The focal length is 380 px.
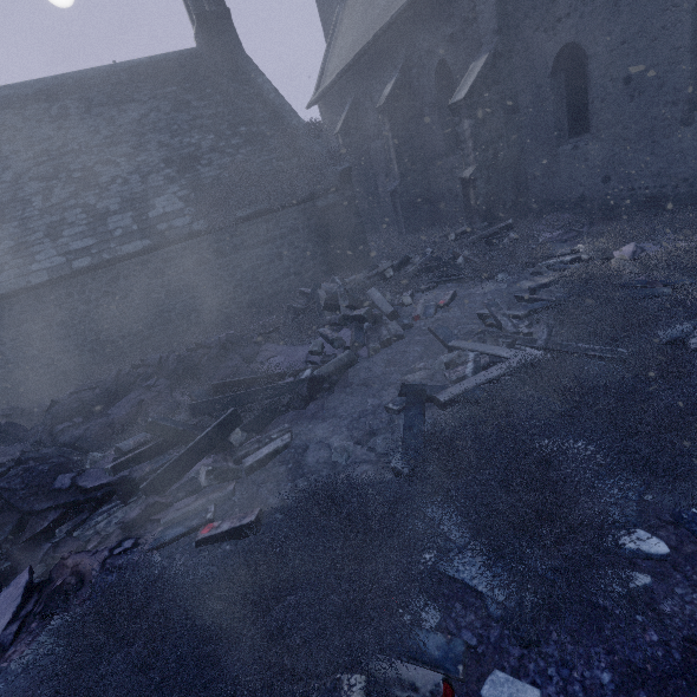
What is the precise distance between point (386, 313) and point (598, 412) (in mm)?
4376

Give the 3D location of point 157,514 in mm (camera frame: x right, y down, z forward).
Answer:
(-2143, 1862, 4307)

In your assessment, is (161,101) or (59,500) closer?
(59,500)

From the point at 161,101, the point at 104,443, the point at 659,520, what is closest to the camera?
the point at 659,520

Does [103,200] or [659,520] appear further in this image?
[103,200]

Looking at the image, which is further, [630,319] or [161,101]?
[161,101]

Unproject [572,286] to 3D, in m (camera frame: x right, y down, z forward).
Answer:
(3.93, -1.09, 6.59)

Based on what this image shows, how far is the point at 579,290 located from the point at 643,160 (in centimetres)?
456

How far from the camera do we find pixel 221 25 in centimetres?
1370

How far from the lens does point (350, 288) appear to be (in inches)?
379

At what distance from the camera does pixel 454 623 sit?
259 cm

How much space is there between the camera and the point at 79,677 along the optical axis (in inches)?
106

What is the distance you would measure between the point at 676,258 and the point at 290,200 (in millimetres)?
8882

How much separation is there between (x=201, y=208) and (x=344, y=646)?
10298 millimetres

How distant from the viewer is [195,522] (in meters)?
4.04

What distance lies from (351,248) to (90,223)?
23.6 feet

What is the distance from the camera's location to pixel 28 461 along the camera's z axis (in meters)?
5.36

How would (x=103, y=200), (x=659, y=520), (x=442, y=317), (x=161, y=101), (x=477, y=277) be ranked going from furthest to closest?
(x=161, y=101)
(x=103, y=200)
(x=477, y=277)
(x=442, y=317)
(x=659, y=520)

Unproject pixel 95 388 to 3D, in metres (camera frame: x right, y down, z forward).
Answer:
(-5.10, 0.79, 7.67)

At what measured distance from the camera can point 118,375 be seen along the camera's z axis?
7.60 metres

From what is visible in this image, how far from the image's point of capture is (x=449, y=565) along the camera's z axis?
279 centimetres

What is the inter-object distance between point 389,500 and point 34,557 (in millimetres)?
4029

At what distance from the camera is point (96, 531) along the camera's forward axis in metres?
4.32
